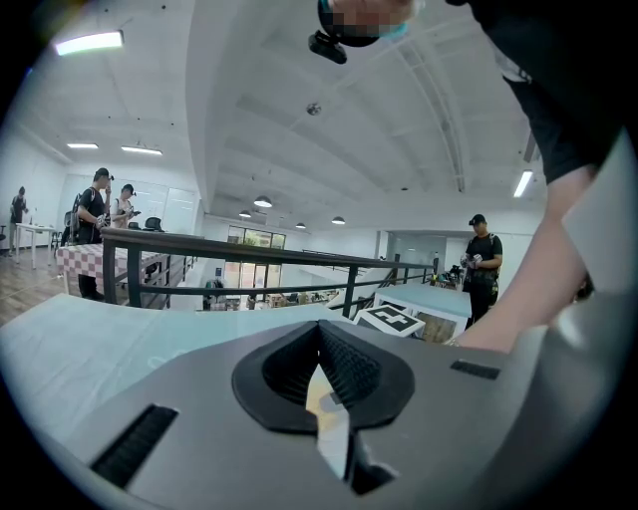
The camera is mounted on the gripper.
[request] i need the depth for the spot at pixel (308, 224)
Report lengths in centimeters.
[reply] approximately 626.9 centimeters
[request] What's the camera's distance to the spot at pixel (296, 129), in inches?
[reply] approximately 104.3 inches
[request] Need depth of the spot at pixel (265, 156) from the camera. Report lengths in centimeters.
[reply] approximately 350.8 centimeters
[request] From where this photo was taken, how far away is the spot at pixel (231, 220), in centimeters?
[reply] approximately 527.5 centimeters
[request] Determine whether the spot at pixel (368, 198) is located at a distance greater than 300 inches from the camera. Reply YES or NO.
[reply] NO
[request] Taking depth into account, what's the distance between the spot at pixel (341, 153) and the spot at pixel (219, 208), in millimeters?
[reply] approximately 4783 millimeters
